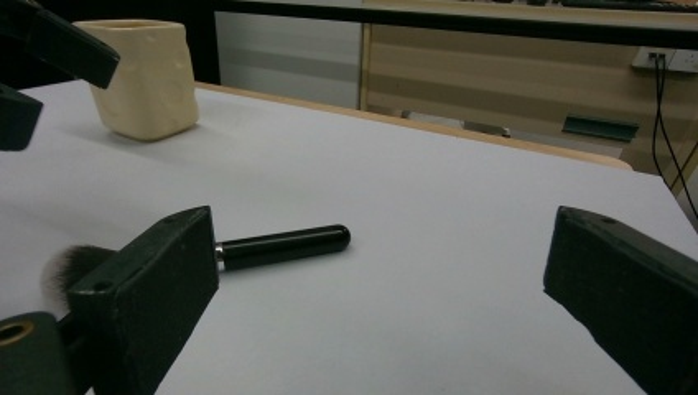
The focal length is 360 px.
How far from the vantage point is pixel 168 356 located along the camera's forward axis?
0.072 meters

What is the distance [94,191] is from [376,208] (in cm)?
22.6

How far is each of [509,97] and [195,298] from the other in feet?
4.813

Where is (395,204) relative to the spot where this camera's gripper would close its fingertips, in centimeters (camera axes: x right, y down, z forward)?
(3.0, -0.3, 17.5)

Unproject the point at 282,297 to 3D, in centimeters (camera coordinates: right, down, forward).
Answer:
(-3.6, 5.5, 19.8)

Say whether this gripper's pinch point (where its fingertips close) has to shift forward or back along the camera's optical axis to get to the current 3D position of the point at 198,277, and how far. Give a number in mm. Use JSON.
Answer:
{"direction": "back", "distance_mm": 29}

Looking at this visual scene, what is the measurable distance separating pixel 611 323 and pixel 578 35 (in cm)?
107.7

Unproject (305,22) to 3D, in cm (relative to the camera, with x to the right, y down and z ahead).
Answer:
(-17.9, -75.3, 151.9)

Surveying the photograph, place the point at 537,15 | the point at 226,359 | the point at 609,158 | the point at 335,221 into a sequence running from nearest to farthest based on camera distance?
the point at 226,359 < the point at 335,221 < the point at 609,158 < the point at 537,15

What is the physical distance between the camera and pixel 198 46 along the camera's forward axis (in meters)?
1.445

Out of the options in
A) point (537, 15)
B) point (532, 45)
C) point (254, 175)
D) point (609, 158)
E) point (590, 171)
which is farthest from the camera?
point (532, 45)

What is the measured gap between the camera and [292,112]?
48.2 centimetres

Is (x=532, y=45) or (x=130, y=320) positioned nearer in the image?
(x=130, y=320)

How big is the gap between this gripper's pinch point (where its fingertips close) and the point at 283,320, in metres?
0.099

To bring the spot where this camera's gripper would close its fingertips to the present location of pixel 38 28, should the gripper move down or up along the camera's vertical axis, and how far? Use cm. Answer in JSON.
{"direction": "up", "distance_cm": 9.7}

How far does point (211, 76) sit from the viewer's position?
5.107 feet

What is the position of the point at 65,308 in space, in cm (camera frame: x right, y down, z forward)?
(-14.0, 5.5, 17.6)

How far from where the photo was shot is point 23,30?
183mm

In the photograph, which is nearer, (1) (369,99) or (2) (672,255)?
(2) (672,255)

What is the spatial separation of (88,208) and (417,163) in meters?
0.282

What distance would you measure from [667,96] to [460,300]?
137.1 cm

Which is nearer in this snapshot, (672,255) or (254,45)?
(672,255)

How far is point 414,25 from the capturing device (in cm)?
106.9

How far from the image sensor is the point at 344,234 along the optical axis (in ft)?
0.753

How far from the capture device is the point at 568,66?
1.202 m

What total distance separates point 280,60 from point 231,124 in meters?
1.341

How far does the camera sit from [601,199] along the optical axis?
12.16 inches
